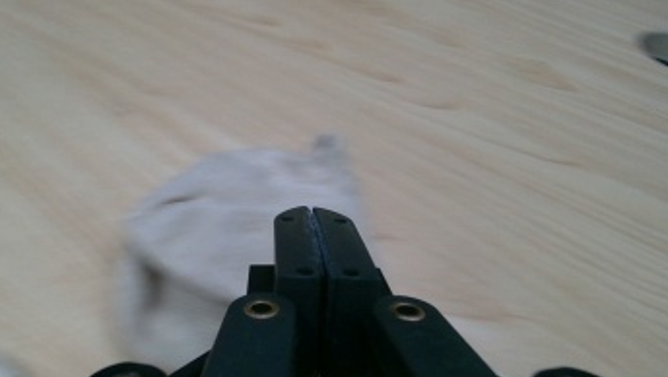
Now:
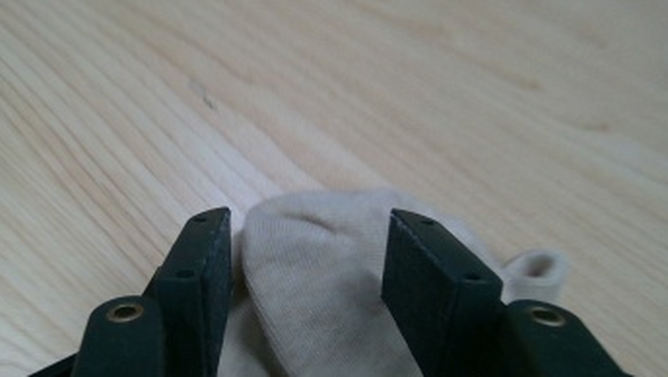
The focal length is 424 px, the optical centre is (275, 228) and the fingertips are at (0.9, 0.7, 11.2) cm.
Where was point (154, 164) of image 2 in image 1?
[74, 159]
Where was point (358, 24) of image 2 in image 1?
[251, 45]
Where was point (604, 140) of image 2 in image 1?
[452, 116]
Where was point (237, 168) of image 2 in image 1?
[141, 156]
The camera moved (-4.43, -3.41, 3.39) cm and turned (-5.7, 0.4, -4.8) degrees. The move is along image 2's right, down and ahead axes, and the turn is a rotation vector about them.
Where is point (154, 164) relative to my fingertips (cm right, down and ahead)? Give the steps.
In image 1: (74, 159)
Lens distortion: small
With the camera's turn undone = (74, 159) rotated by (5.7, -0.4, 4.8) degrees = (74, 97)
Disparity in x = 74 - 154 = -80 px
Pixels from centre = 74 - 275 = -201 px
Depth = (focal length × move right - pixels from centre × move ahead) / disparity = (424 × (-4.43) - (-201) × 3.39) / (-80) = (-1878.32 - (-681.39)) / (-80) = -1196.93 / (-80) = 15.0 cm
Right of the camera = (x - centre x) × depth / focal length = (154 - 275) × 15.0 / 424 = -4.3 cm
Down from the camera = (y - centre y) × depth / focal length = (164 - 228) × 15.0 / 424 = -2.3 cm
From the fingertips = (right, down, depth) - fingertips = (-4.3, -2.3, 15.0) - (0.9, 0.7, 11.2) = (-5.2, -3.0, 3.8) cm
Would closing now pinch that exact spot? no
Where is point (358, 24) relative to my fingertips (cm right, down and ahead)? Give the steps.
In image 1: (251, 45)
Lens distortion: small
With the camera's turn undone = (251, 45) rotated by (5.7, -0.4, 4.8) degrees = (265, -9)
Disparity in x = 265 - 358 = -93 px
Pixels from centre = 265 - 275 = -10 px
Depth = (focal length × move right - pixels from centre × move ahead) / disparity = (424 × (-4.43) - (-10) × 3.39) / (-93) = (-1878.32 - (-33.9)) / (-93) = -1844.42 / (-93) = 19.8 cm
Right of the camera = (x - centre x) × depth / focal length = (358 - 275) × 19.8 / 424 = 3.9 cm
Down from the camera = (y - centre y) × depth / focal length = (24 - 228) × 19.8 / 424 = -9.5 cm
From the fingertips = (right, down, depth) - fingertips = (3.9, -9.5, 19.8) - (0.9, 0.7, 11.2) = (3.0, -10.2, 8.6) cm
Would closing now pinch that exact spot? no
